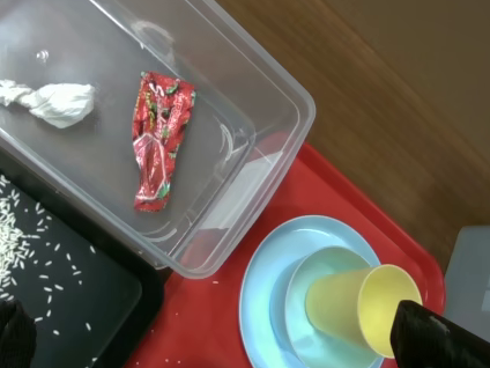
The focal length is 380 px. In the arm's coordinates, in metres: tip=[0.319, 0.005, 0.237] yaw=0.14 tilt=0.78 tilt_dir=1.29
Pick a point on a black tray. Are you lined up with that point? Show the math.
Black tray: at (116, 300)
Where the gripper would land if lowered straight down: (102, 290)
Error right in the picture: about 0.012 m
Error up in the picture: about -0.008 m
Picture right, in the arm's axes = (cos(yaw), sin(yaw)) = (cos(0.14), sin(0.14)) = (0.990, 0.140)
Picture up, in the arm's axes = (-sin(yaw), cos(yaw)) = (-0.140, 0.990)
Move = error right * picture right + error up * picture up = 0.012 * (0.990, 0.140) + (-0.008) * (-0.140, 0.990) = (0.013, -0.006) m
Target = tip + move = (0.319, 0.005) + (0.013, -0.006) = (0.332, -0.001) m
Length of the move = sqrt(0.013^2 + (-0.006)^2) = 0.014 m
Lined up (within 0.02 m)? 0.014 < 0.02, so yes
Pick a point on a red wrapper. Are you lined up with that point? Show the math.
Red wrapper: at (164, 103)
Where the gripper would land if lowered straight down: (102, 290)
Error right in the picture: about 0.043 m
Error up in the picture: about 0.173 m
Picture right, in the arm's axes = (cos(yaw), sin(yaw)) = (cos(0.14), sin(0.14)) = (0.990, 0.140)
Picture up, in the arm's axes = (-sin(yaw), cos(yaw)) = (-0.140, 0.990)
Move = error right * picture right + error up * picture up = 0.043 * (0.990, 0.140) + 0.173 * (-0.140, 0.990) = (0.018, 0.177) m
Target = tip + move = (0.319, 0.005) + (0.018, 0.177) = (0.337, 0.182) m
Length of the move = sqrt(0.018^2 + 0.177^2) = 0.178 m
Lined up (within 0.02 m)? 0.178 >= 0.02, so no
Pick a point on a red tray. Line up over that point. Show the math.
Red tray: at (191, 359)
Where the gripper would land if lowered straight down: (102, 290)
Error right in the picture: about 0.080 m
Error up in the picture: about -0.060 m
Picture right, in the arm's axes = (cos(yaw), sin(yaw)) = (cos(0.14), sin(0.14)) = (0.990, 0.140)
Picture up, in the arm's axes = (-sin(yaw), cos(yaw)) = (-0.140, 0.990)
Move = error right * picture right + error up * picture up = 0.080 * (0.990, 0.140) + (-0.060) * (-0.140, 0.990) = (0.088, -0.048) m
Target = tip + move = (0.319, 0.005) + (0.088, -0.048) = (0.407, -0.043) m
Length of the move = sqrt(0.088^2 + (-0.048)^2) = 0.100 m
Already lined up (within 0.02 m)? 0.100 >= 0.02, so no
